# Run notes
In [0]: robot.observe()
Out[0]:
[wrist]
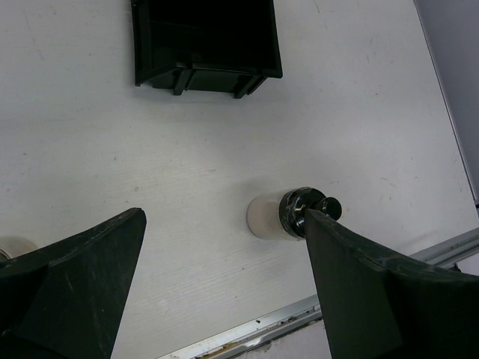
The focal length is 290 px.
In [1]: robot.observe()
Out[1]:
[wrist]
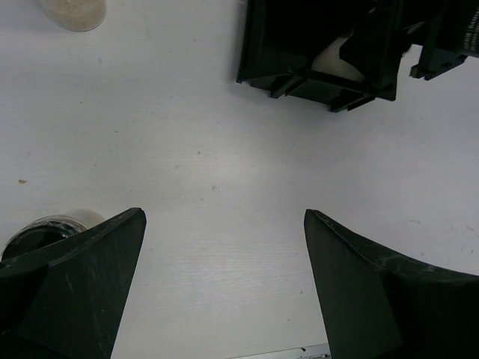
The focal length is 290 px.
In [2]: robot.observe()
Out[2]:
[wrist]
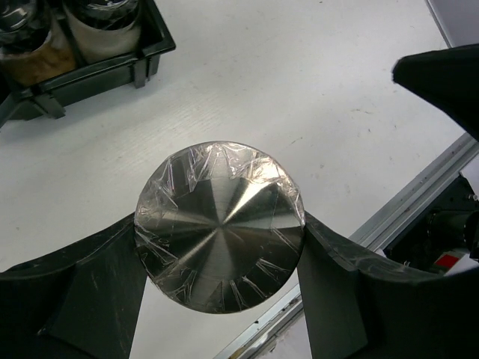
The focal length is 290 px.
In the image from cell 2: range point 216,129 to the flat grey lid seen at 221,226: 0.26 m.
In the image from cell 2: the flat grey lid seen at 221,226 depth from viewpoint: 0.11 m.
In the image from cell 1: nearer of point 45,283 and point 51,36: Point 45,283.
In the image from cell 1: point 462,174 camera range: 0.46 m.
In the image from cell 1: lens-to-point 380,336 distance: 0.07 m.
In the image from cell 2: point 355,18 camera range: 0.43 m.
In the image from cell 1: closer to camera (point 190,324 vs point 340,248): Point 340,248.
